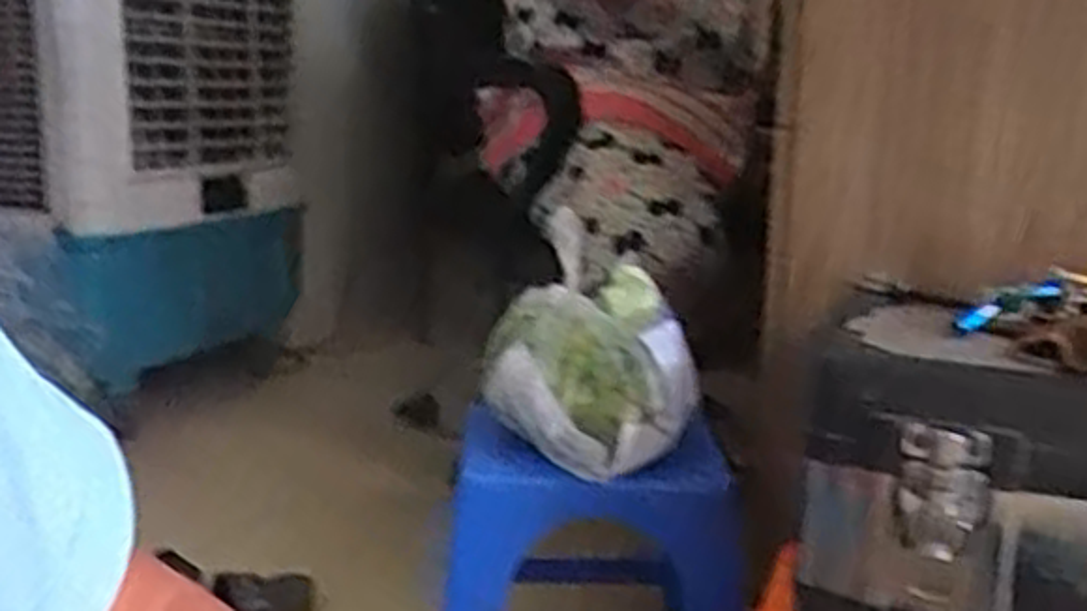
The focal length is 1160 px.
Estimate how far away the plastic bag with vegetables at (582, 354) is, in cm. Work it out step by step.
Endpoints: (512, 300), (679, 440)
True span ≈ 18.7 cm
Apparent span = sqrt((679 - 512)^2 + (440 - 300)^2) = 218 px
Depth = focal length * true span / apparent span = 1160 * 18.7 / 218 = 99.5 cm
